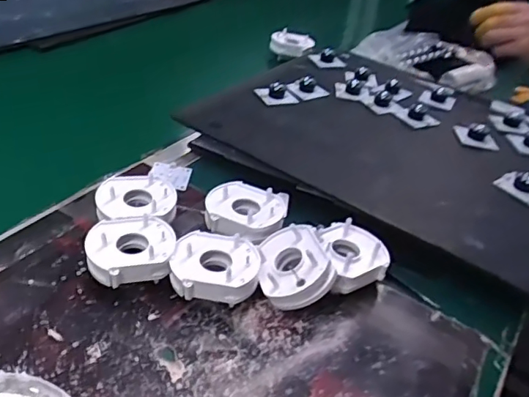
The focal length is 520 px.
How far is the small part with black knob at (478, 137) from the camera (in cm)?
62.6
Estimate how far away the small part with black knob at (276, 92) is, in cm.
66.3
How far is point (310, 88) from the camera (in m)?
0.685
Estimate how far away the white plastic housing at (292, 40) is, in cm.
88.0
